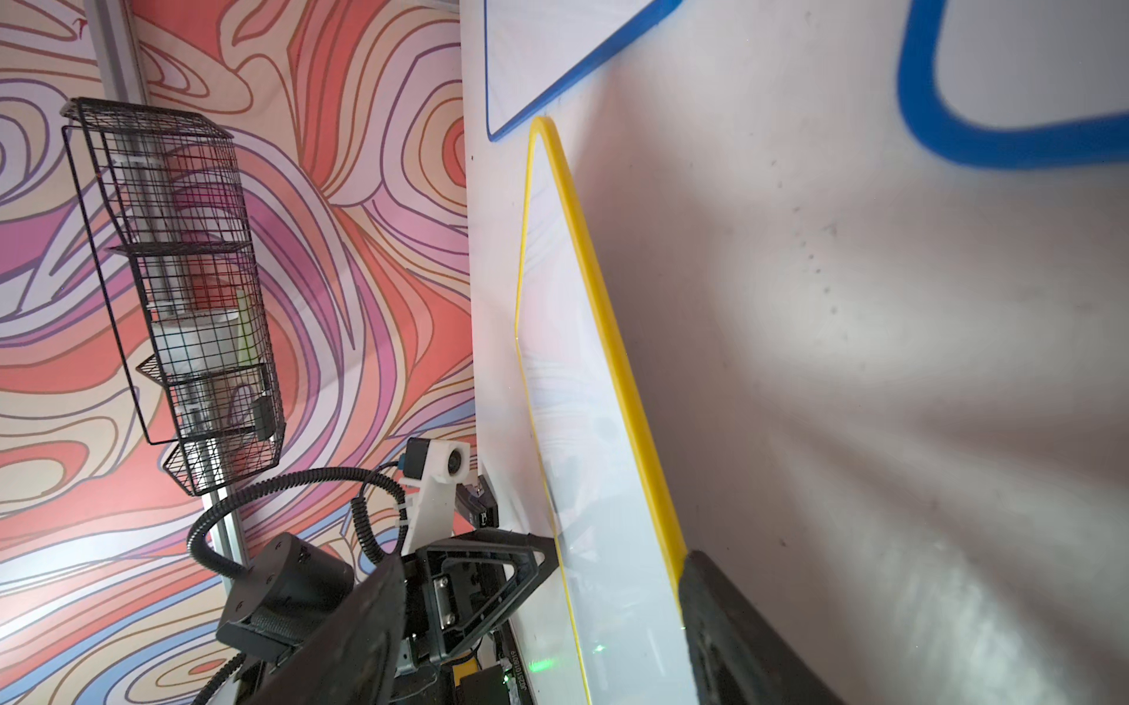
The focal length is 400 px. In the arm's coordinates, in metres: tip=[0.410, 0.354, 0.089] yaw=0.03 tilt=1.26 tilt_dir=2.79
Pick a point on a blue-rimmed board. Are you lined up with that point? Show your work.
Blue-rimmed board: at (550, 40)
Where the gripper would land if lowered straight down: (781, 524)
Gap right in the picture ≈ -0.154 m
Gap up in the picture ≈ 0.209 m
Picture right, in the arm's axes = (cos(yaw), sin(yaw)) = (cos(0.03), sin(0.03)) = (1.000, 0.030)
Picture up, in the arm's axes = (-sin(yaw), cos(yaw)) = (-0.030, 1.000)
Move = gap right × picture right + gap up × picture up = -0.154 × (1.000, 0.030) + 0.209 × (-0.030, 1.000) = (-0.160, 0.204) m
Goal = tip + move = (0.410, 0.354) + (-0.160, 0.204) = (0.250, 0.558) m
Length of the move = √((-0.160)² + 0.204²) = 0.259 m
Lined up (within 0.02 m)? 0.259 ≥ 0.02, so no
